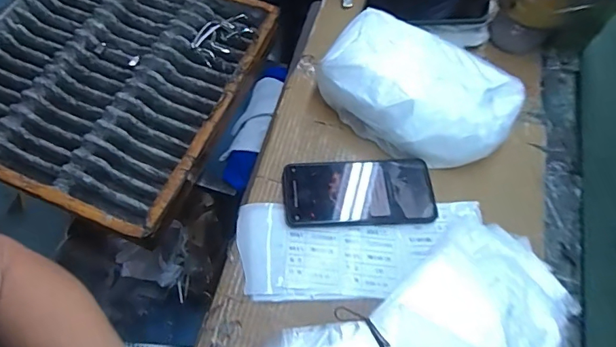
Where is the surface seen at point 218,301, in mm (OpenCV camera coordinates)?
(-94, 133, 461)

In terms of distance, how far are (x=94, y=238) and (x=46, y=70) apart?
46.6cm

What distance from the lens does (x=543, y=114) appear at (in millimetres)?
608

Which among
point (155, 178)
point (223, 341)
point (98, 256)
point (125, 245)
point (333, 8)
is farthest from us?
point (98, 256)

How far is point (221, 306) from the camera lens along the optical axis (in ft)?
1.502

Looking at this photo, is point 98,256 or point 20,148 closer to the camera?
point 20,148

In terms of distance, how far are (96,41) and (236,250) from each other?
0.630 m

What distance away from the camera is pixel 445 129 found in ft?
1.702

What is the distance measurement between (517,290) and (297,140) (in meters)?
0.279

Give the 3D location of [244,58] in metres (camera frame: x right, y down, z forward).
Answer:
(-0.126, -0.222, 0.854)

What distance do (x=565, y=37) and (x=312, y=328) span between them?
1.574 feet

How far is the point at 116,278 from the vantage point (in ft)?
3.606

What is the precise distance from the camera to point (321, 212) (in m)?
0.507

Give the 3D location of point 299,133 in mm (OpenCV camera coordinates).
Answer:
(-13, -50, 564)

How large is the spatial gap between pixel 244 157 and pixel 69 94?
0.363 meters

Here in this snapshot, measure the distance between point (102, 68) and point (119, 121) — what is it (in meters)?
0.158

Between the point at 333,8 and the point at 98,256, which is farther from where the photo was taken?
the point at 98,256

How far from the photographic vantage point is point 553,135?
0.593 m

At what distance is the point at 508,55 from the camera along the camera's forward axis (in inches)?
25.44

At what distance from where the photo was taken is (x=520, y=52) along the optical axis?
2.131ft

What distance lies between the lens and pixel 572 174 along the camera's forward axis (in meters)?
0.568

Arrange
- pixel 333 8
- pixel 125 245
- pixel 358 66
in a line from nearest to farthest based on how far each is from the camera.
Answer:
pixel 358 66
pixel 333 8
pixel 125 245
